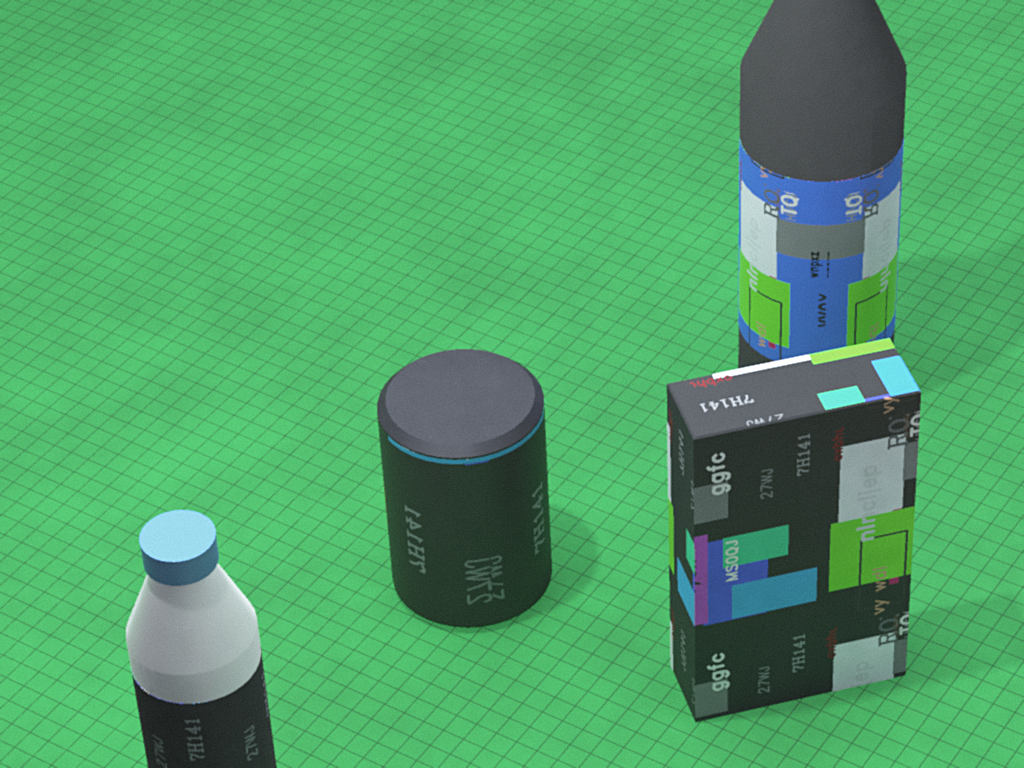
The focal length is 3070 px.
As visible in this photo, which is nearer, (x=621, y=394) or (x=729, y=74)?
(x=621, y=394)

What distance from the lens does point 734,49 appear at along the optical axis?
1.750m

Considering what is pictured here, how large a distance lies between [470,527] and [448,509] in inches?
0.55

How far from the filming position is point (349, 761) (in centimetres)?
133.5

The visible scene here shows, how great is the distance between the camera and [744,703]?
52.89 inches

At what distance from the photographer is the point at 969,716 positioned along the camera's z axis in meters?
1.340

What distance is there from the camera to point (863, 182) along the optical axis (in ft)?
4.589

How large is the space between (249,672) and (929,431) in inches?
16.07

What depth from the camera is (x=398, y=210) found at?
5.394 ft

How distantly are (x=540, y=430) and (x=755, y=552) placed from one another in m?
0.119

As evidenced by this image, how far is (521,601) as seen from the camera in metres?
1.390

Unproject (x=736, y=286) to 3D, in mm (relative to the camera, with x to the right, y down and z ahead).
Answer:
(116, -50, 1581)

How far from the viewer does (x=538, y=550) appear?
138.4cm

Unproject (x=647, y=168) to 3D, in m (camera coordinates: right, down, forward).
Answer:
(0.073, -0.117, 1.664)

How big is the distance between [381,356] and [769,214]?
236 millimetres

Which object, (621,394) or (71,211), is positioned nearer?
(621,394)

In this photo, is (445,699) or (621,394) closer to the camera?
(445,699)
